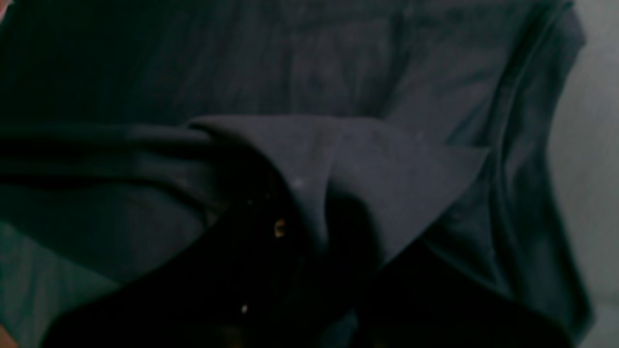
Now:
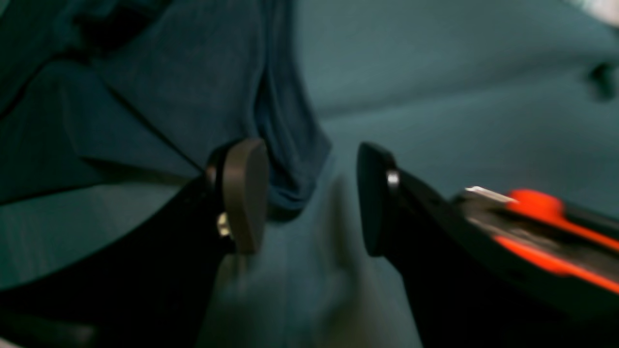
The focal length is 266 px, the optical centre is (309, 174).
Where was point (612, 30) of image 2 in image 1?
out of view
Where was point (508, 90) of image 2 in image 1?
out of view
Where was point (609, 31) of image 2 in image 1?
out of view
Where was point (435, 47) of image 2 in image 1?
out of view
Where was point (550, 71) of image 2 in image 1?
out of view
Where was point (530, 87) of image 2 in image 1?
out of view
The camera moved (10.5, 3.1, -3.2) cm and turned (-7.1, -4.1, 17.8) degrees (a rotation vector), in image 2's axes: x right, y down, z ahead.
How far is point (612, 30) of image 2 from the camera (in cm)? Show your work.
Match in image 1: out of view, so can't triangulate
Depth ≈ 10.8 cm
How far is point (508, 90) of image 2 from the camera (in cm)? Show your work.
Match in image 1: out of view, so can't triangulate
Depth ≈ 12.2 cm
